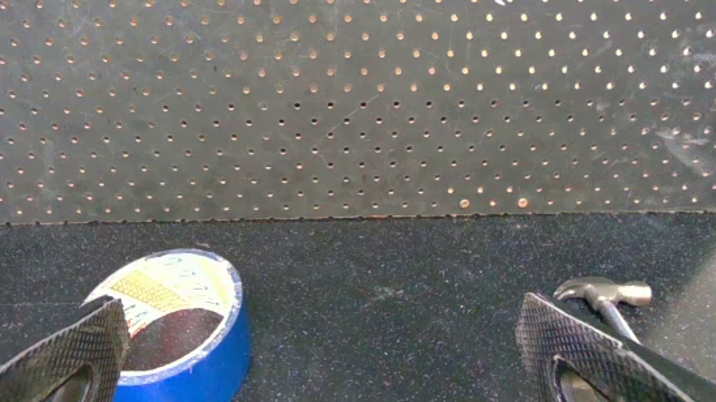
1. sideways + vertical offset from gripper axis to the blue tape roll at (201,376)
left 6.2 cm and down 11.8 cm
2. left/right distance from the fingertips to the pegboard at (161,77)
left 12.8 cm
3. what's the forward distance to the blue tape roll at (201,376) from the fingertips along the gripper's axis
6.5 cm
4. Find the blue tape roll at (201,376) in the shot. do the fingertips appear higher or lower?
higher
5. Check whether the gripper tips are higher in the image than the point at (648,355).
yes
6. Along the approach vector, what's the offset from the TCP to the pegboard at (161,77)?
24.5 cm
